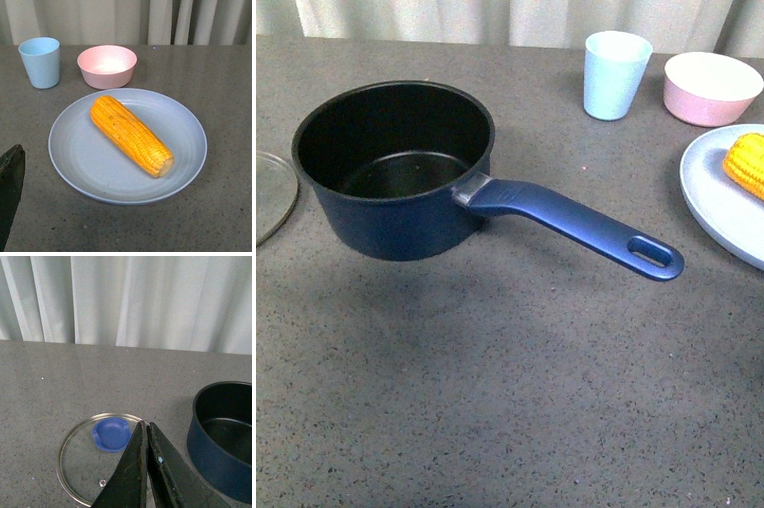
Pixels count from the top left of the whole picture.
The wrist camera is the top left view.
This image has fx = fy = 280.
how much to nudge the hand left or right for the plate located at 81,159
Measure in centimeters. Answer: Just about 5.6 centimeters to the left.
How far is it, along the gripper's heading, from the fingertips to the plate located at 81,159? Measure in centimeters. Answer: 21.1 centimeters more.
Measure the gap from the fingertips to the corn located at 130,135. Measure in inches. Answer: Distance is 10.7 inches.
